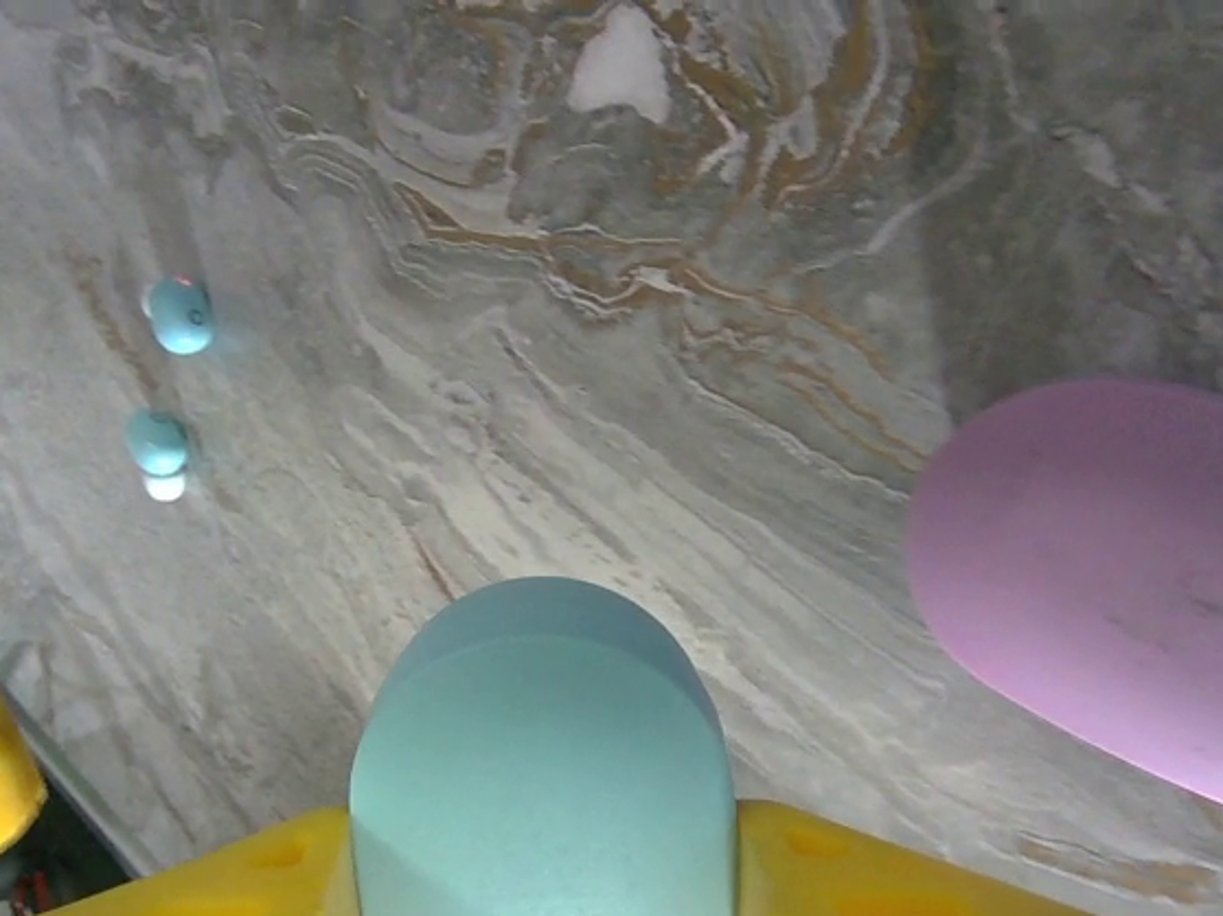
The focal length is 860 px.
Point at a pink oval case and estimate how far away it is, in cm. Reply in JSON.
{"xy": [1072, 520], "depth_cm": 9.5}
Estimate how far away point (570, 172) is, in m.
0.159
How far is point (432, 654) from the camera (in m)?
0.084
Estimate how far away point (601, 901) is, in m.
0.083
